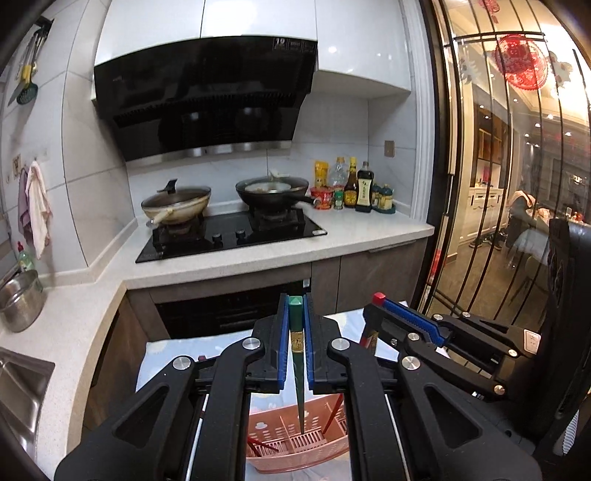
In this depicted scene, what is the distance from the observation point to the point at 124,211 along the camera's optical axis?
0.905 metres

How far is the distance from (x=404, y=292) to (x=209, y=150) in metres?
1.254

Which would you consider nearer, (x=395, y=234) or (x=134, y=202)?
(x=395, y=234)

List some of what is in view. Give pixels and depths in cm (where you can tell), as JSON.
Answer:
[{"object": "hob", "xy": [229, 236], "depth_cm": 88.9}, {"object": "glass door", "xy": [491, 184]}, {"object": "green chopstick", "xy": [298, 374]}, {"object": "pink slotted utensil basket", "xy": [275, 435], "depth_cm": 24.3}, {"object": "steel pot", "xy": [20, 300]}]

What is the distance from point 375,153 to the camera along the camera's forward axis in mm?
1287

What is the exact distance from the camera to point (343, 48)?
695 mm

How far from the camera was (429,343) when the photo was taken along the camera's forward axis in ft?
0.339

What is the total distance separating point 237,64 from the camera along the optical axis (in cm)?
63.5

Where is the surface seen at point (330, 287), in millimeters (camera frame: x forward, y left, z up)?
(899, -139, -189)

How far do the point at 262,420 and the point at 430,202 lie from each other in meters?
1.108

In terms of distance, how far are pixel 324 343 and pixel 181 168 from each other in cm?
121.6

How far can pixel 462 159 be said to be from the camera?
0.772m

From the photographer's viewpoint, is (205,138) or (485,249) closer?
(205,138)

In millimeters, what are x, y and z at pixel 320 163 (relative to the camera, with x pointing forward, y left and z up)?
(1255, -138, 443)

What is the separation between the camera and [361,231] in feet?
3.059

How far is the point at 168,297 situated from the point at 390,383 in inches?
31.22

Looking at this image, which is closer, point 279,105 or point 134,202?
point 279,105

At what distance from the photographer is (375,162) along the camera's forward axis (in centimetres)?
130.7
